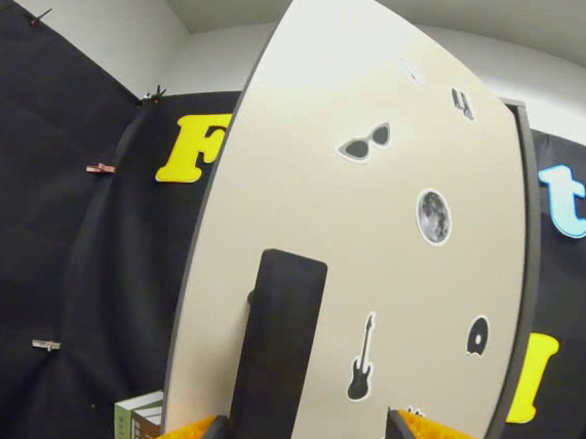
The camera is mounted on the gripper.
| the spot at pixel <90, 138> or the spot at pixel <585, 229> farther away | spot at pixel <90, 138> |
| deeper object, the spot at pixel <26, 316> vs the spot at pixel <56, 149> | spot at pixel <56, 149> |
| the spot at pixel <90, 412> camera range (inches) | 26.5 |
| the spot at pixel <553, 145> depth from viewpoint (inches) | 32.0 |
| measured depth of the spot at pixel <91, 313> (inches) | 32.0 |
